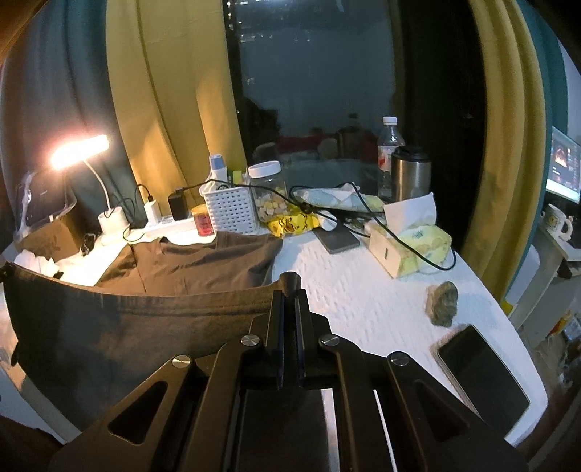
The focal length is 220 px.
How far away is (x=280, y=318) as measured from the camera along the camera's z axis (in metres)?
0.09

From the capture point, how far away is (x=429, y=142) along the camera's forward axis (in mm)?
654

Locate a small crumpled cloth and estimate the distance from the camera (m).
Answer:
(443,301), 0.220 m

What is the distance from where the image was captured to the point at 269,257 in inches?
14.37

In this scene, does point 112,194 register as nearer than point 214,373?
No

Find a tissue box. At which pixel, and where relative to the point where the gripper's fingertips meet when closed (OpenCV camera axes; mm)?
(396, 247), offset (157, -21, 170)

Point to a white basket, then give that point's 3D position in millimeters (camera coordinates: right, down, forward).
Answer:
(232, 211), at (-109, -51, 437)

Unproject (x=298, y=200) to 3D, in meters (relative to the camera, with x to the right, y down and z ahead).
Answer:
(0.022, -0.071, 0.441)

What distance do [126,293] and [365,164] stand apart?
2.601 feet

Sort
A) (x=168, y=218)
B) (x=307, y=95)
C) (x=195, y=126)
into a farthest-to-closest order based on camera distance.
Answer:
(x=307, y=95) > (x=168, y=218) > (x=195, y=126)

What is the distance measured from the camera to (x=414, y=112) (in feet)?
2.19

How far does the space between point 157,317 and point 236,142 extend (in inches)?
15.08

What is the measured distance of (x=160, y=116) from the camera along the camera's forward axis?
1.284 ft

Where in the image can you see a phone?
(483, 367)

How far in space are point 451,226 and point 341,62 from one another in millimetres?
676

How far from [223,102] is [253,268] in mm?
323

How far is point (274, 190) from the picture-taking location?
406 millimetres

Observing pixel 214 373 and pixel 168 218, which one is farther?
pixel 168 218

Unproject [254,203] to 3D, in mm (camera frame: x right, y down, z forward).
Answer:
(-69, -68, 453)

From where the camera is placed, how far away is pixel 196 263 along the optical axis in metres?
0.40

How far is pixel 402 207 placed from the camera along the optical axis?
30.5cm
